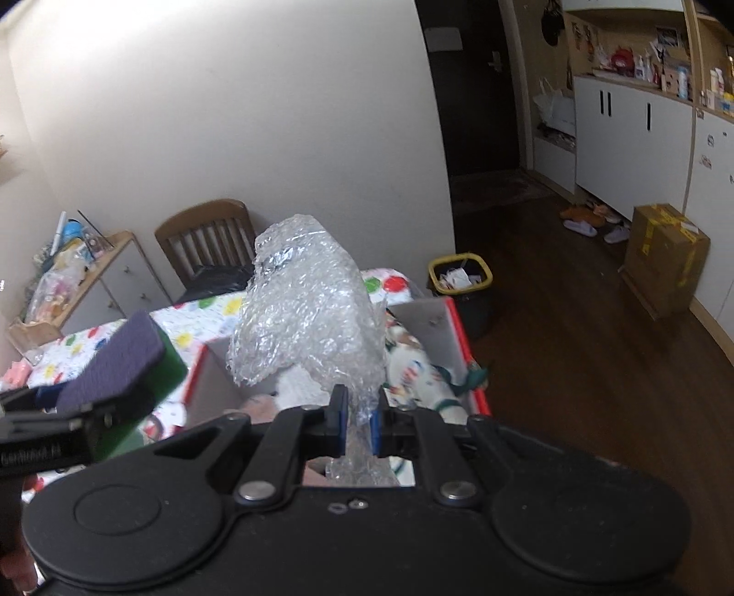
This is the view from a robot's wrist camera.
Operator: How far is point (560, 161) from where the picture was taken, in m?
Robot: Approx. 2.035 m
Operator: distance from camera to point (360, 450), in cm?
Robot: Approx. 12.5 cm
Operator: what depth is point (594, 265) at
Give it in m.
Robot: Approx. 1.525 m
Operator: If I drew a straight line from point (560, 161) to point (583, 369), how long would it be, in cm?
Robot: Approx. 174.9 cm
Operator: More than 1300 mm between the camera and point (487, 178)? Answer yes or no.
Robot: Yes
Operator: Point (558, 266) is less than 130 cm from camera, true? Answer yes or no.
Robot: No
